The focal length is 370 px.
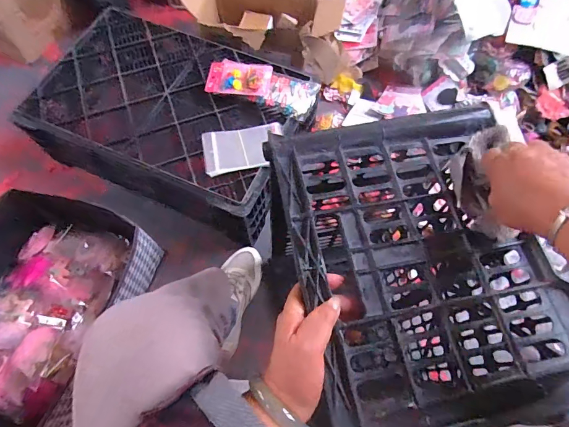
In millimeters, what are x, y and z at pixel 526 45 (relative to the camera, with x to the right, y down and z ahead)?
(627, -435, 945)

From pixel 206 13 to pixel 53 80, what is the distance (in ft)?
1.335

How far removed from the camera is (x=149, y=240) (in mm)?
762

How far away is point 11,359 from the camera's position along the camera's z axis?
0.706 metres

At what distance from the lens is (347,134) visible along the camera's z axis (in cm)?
42.2

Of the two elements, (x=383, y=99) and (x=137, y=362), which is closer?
(x=137, y=362)

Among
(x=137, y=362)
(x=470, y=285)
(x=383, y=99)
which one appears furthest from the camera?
(x=383, y=99)

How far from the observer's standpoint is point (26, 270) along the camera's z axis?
0.790 m

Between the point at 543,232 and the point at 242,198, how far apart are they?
0.516 m

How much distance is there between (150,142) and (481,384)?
2.411 feet

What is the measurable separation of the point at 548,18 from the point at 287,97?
74.3 centimetres

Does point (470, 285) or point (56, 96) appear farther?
point (56, 96)

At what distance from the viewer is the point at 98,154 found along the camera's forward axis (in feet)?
2.667

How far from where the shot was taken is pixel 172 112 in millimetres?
814

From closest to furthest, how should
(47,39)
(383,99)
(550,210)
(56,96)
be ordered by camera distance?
(550,210)
(56,96)
(383,99)
(47,39)

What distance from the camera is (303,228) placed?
14.88 inches

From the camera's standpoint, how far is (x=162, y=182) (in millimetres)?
837

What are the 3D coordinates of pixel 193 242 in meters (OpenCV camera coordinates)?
(-0.219, 0.070, 0.879)

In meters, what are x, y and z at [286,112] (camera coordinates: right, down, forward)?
(0.005, -0.222, 0.803)

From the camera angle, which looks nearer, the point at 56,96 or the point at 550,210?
the point at 550,210

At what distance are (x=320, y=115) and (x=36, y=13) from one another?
90.0 cm

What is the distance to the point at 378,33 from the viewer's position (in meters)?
1.054

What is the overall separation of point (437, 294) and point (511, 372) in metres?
0.089
